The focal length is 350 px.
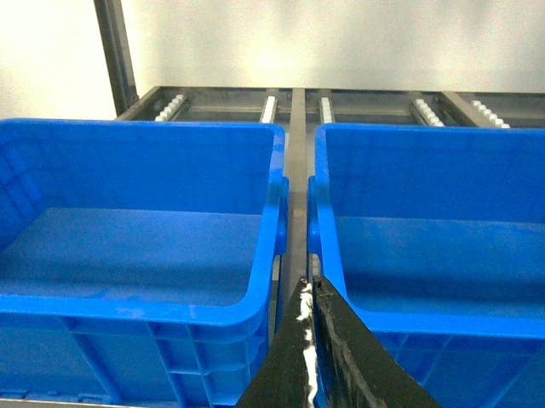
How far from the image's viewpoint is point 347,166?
50.1 centimetres

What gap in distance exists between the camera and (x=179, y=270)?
476 mm

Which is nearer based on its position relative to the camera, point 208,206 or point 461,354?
point 461,354

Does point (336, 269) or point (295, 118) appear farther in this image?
point (295, 118)

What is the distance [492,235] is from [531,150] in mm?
136

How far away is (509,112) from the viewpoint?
3.557ft

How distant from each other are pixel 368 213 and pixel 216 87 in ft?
2.47

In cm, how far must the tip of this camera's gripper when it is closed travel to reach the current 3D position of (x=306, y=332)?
2.4

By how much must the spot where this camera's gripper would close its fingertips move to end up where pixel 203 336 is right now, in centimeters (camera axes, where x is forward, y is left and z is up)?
(13.9, 6.3, -6.4)

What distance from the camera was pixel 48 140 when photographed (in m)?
0.50

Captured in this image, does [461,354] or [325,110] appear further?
[325,110]

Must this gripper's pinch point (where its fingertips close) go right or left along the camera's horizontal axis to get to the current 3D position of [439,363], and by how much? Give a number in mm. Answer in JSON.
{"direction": "right", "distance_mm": 110}

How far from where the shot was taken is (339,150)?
0.49 meters

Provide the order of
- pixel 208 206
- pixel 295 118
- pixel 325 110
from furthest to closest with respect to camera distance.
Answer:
pixel 325 110
pixel 295 118
pixel 208 206

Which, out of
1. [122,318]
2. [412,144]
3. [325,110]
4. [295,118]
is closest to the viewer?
[122,318]

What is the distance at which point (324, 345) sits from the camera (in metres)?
0.09

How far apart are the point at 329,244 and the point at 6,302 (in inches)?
9.34

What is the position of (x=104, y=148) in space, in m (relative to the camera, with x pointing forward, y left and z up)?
(0.506, 0.261, 0.095)

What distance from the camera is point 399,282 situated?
18.20 inches

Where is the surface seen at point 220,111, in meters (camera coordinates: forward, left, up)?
(1.103, 0.195, 0.325)

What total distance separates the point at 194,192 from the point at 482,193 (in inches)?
17.46

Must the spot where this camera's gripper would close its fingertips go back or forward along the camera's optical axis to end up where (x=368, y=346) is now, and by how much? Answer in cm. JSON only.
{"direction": "back", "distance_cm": 2.9}

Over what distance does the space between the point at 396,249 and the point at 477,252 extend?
119 mm

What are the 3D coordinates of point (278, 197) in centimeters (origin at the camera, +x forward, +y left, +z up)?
(34.3, 0.2, 1.5)

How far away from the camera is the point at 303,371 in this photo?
67 millimetres

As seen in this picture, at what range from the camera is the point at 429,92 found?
1073 mm

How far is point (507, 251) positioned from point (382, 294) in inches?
8.47
